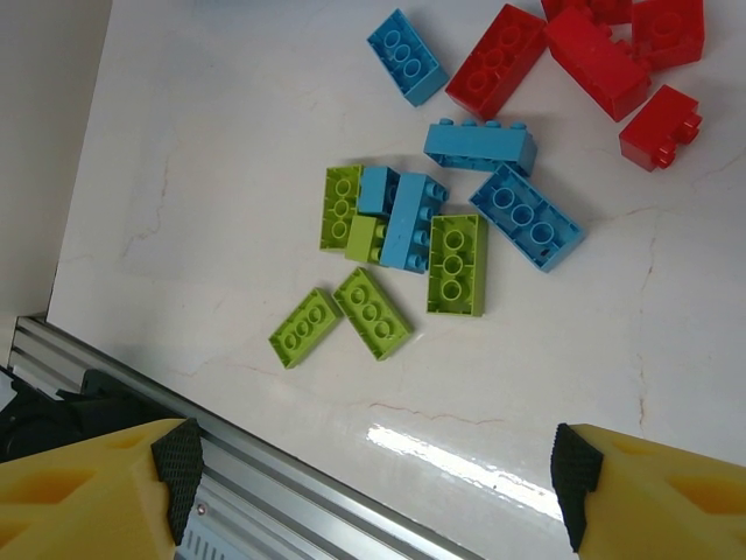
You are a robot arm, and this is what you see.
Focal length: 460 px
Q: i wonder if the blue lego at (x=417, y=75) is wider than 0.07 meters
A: No.
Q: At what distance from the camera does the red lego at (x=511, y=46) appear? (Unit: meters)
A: Around 0.283 meters.
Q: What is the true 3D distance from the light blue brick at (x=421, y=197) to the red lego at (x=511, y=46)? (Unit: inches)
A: They're about 4.3 inches apart.
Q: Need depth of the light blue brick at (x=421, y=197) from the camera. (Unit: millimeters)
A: Looks like 295 millimeters.
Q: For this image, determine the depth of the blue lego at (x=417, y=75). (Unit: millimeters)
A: Maybe 318 millimeters.
